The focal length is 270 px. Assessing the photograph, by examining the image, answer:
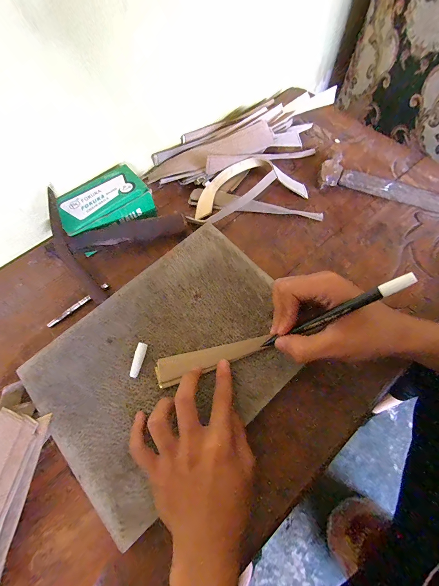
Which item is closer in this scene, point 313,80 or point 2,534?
point 2,534

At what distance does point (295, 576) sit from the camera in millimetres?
531

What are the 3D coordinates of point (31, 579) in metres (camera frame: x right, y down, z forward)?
(-0.169, 0.258, 0.239)

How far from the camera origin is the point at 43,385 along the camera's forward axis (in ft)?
0.951

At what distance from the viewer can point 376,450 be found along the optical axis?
624 mm

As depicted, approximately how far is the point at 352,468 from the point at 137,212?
2.282 feet

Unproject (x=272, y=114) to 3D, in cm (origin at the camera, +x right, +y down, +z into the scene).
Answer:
(8.6, -29.2, 43.5)

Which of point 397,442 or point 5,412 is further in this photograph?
point 397,442

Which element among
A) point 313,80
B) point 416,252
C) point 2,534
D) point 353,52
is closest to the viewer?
point 2,534

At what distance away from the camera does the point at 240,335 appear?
0.311m

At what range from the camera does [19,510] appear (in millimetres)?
244

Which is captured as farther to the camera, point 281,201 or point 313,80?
point 313,80

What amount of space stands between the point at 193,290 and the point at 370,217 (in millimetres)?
287

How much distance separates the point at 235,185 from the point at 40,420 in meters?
0.390

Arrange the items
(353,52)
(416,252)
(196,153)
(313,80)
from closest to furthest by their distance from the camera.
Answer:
(416,252) < (196,153) < (353,52) < (313,80)

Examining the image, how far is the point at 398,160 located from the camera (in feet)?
1.450

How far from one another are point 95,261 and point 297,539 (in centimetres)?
68.0

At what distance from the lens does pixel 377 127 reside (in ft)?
1.756

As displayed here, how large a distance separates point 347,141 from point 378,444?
0.666 meters

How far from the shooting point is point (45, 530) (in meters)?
0.254

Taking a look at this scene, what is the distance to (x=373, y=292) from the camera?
203 millimetres

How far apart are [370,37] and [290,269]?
0.473 meters

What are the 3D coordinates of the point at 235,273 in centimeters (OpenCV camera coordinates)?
(2.1, -2.5, 34.5)
